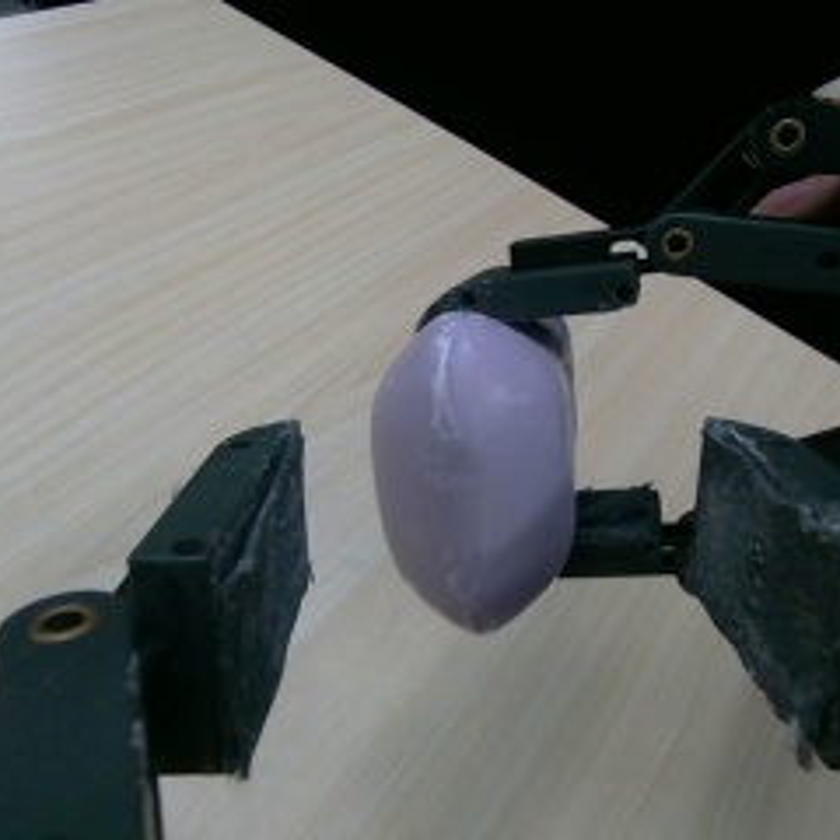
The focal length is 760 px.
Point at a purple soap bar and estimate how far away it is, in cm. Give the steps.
Location: (474, 404)
Opposite edges: (467, 627), (477, 316)
Span in pixels = sqrt((477 - 467)^2 + (627 - 316)^2) = 311 px
Real span: about 4.9 cm
Distance from the camera = focal length * real span / span in pixels = 760 * 4.9 / 311 = 12.0 cm
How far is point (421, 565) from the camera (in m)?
0.118
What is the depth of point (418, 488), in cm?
11.4
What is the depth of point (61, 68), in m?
0.452
